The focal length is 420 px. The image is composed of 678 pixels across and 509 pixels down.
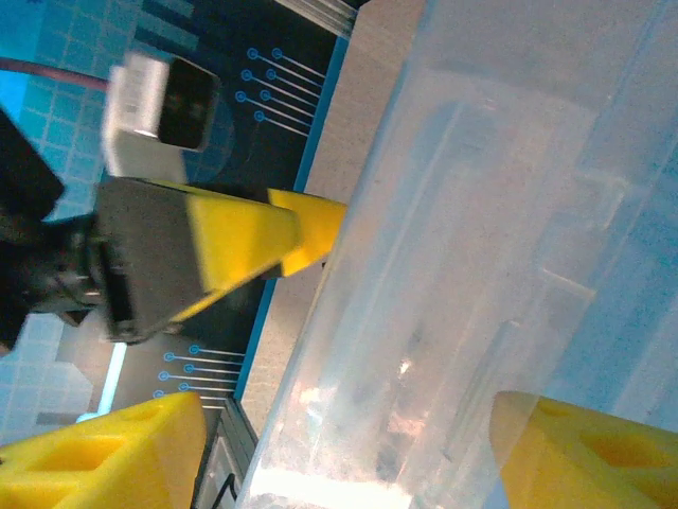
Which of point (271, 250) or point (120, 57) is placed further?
point (120, 57)

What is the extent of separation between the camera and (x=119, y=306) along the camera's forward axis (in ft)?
0.54

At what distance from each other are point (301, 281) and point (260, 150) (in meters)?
0.26

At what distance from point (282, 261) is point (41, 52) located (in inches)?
22.17

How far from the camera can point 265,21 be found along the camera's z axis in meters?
0.69

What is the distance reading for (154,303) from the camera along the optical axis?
150mm

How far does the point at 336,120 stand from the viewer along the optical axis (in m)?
0.65

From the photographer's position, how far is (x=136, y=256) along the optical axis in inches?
5.87

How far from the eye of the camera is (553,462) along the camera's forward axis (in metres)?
0.07

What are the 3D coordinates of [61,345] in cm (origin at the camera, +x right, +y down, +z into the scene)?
(-43.7, 13.5, 64.3)

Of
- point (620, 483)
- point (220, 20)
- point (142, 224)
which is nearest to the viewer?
point (620, 483)

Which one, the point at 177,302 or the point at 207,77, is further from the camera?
the point at 207,77

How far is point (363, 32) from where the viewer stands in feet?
2.10

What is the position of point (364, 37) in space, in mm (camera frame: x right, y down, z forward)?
(38, -341, 637)

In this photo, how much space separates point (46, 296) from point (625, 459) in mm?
267

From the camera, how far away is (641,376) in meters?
0.23
